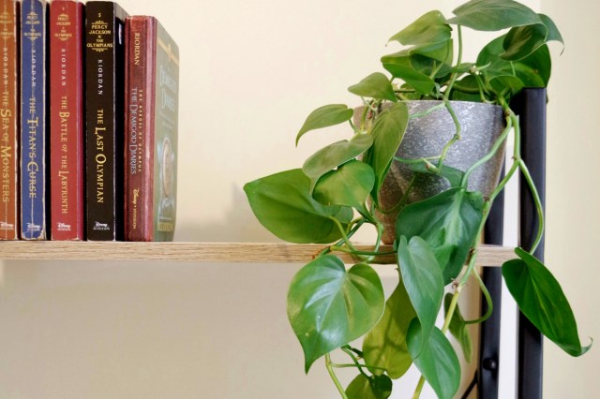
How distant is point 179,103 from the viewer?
1.05 m

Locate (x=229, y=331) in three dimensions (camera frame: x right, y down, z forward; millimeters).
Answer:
(-117, 218, 1053)

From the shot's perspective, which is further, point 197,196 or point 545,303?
point 197,196

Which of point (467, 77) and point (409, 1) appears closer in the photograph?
point (467, 77)

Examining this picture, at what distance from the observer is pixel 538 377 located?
2.45 ft

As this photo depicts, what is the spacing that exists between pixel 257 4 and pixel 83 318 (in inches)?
23.3

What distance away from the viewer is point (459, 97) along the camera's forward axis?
2.60ft

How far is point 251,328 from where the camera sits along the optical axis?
105 centimetres

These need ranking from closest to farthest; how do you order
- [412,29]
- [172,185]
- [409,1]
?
[412,29] → [172,185] → [409,1]

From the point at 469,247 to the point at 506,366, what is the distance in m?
0.48

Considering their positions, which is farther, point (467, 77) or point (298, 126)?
point (298, 126)

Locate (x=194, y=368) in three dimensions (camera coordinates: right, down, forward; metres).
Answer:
(-0.17, 0.28, 1.05)

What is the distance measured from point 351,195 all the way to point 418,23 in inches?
9.1

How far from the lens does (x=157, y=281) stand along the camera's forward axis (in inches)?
41.3

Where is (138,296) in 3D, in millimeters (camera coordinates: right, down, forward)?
(-266, 159, 1047)

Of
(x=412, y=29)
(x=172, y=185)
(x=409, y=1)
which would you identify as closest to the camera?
(x=412, y=29)

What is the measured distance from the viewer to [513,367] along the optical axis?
3.48ft

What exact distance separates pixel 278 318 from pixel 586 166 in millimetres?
543

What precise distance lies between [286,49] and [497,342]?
0.58 m

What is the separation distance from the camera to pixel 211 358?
1050 mm

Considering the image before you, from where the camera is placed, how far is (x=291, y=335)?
1050 mm

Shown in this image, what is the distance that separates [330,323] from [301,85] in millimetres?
581

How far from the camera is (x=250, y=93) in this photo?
41.6 inches
